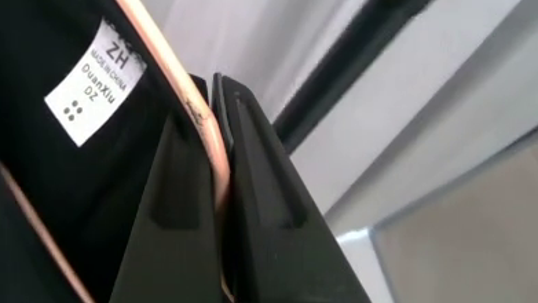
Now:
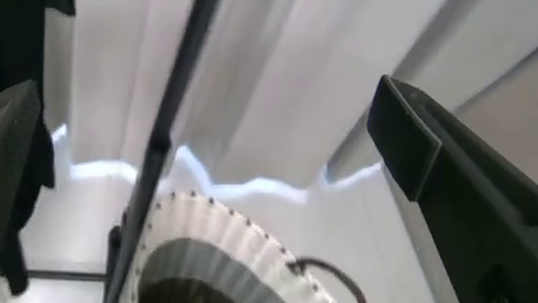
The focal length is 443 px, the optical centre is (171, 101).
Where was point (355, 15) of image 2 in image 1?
[352, 102]
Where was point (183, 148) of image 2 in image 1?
hidden
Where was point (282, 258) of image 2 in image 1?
out of view
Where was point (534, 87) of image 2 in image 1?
[515, 176]
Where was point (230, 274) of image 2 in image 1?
out of view
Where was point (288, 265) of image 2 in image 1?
out of view
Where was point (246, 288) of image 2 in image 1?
out of view
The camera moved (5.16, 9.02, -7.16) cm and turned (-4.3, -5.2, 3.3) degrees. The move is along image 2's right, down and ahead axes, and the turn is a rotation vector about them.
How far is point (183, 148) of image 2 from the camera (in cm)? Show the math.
Same point in image 1: hidden, so can't triangulate
Estimated depth ≈ 128.9 cm
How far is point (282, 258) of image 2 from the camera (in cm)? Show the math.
Same point in image 1: out of view, so can't triangulate
Estimated depth ≈ 76.9 cm
